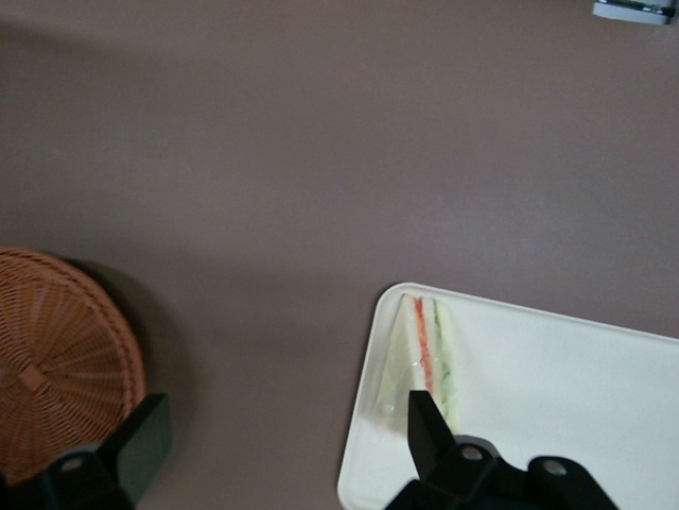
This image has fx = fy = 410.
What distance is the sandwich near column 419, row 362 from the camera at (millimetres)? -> Maybe 445 millimetres.
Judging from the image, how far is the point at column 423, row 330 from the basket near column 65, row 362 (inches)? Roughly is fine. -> Roughly 16 inches in a straight line.
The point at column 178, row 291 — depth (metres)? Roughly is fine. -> Estimated at 0.46 metres.
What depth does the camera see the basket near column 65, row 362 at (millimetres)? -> That's 457 millimetres.
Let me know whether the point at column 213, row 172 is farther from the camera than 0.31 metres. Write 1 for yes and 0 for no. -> 1
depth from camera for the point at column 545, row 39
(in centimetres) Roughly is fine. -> The point at column 545, row 39 sits about 43 centimetres away.
